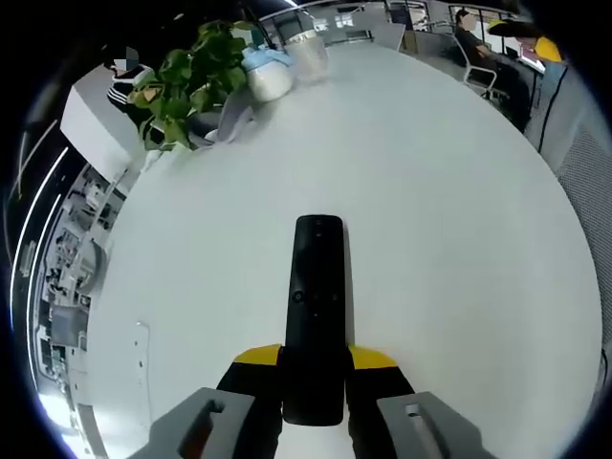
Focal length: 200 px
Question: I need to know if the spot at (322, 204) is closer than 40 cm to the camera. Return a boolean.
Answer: True

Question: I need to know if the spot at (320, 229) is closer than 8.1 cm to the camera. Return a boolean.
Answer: False

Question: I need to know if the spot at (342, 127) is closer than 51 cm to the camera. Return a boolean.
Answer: True

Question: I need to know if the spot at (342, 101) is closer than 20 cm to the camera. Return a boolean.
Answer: False

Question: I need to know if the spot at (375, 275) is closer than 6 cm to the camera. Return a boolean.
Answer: False

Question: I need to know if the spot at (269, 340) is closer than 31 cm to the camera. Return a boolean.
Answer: True

